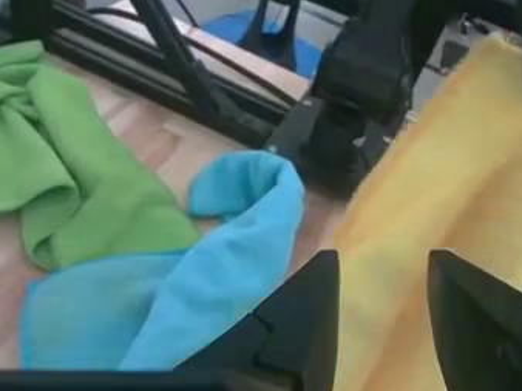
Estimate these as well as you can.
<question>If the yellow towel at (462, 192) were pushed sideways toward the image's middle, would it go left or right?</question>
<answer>left</answer>
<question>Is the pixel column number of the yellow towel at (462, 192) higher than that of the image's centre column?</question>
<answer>yes</answer>
